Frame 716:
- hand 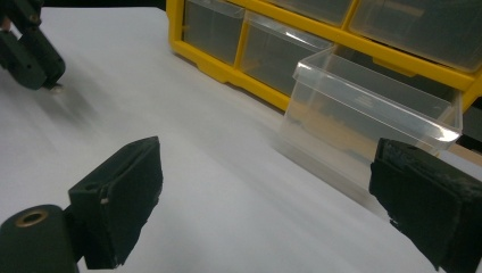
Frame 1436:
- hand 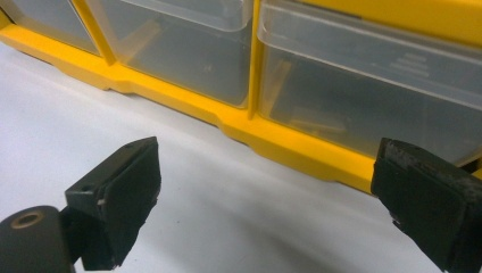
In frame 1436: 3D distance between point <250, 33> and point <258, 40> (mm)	5
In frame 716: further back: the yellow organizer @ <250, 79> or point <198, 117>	yellow organizer @ <250, 79>
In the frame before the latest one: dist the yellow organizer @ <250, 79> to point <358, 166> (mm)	188
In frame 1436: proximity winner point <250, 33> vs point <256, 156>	point <250, 33>
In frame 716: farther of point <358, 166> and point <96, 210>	point <358, 166>
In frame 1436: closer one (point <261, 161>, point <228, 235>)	point <228, 235>
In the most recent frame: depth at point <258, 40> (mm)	116
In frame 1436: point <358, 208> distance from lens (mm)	156
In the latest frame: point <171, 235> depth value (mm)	147
